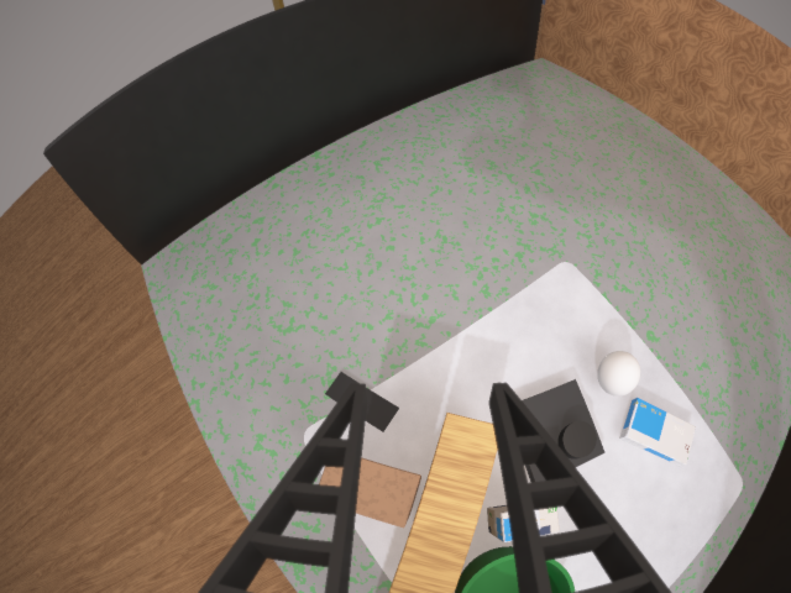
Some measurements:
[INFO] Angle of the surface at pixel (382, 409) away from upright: 90°
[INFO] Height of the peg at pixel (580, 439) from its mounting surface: 0.013 m
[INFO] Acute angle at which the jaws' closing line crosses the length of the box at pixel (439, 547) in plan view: 74°
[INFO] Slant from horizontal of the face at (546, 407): 0°
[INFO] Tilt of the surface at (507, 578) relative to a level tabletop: 0°
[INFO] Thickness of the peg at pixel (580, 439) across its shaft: 0.032 m
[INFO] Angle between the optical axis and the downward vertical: 30°
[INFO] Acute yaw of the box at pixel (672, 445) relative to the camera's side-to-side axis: 31°
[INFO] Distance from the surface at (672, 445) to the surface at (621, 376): 0.099 m
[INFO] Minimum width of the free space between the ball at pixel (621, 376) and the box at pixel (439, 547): 0.114 m
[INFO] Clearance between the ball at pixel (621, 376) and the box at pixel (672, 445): 0.012 m
